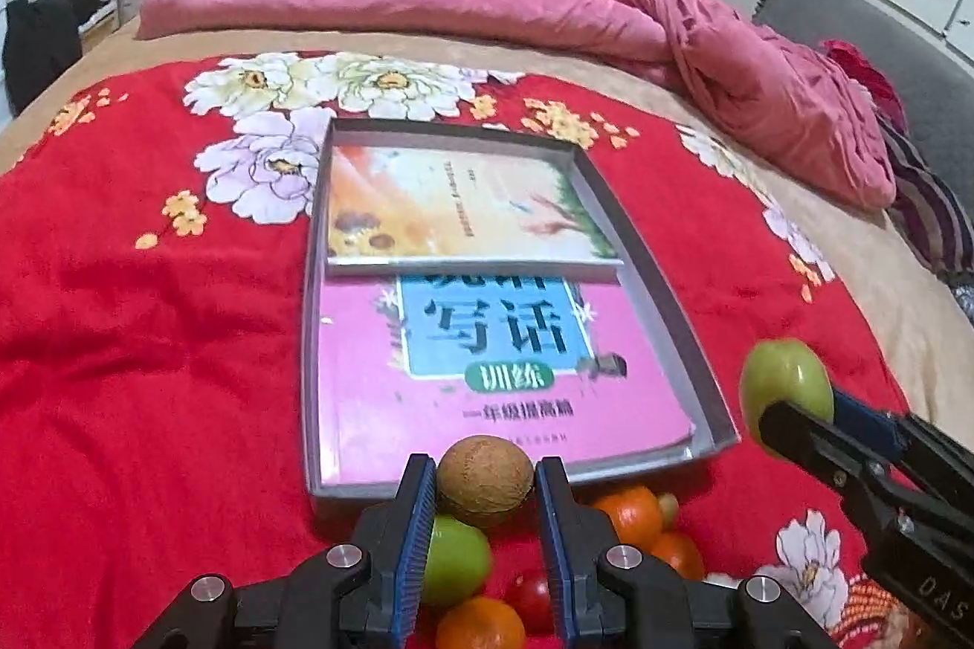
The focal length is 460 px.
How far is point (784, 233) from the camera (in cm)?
43.8
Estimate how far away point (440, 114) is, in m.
0.40
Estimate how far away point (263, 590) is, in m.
0.07
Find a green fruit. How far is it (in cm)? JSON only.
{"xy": [781, 369], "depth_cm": 14.5}
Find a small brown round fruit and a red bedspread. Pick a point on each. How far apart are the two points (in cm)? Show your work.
Small brown round fruit: at (484, 473), depth: about 11.2 cm
Red bedspread: at (104, 444), depth: about 16.8 cm
Offset across the image: about 19.5 cm
Depth offset = 16.8 - 11.2 = 5.6 cm
Straight-line distance = sqrt(offset across the image^2 + depth offset^2) = sqrt(19.5^2 + 5.6^2) = 20.3 cm
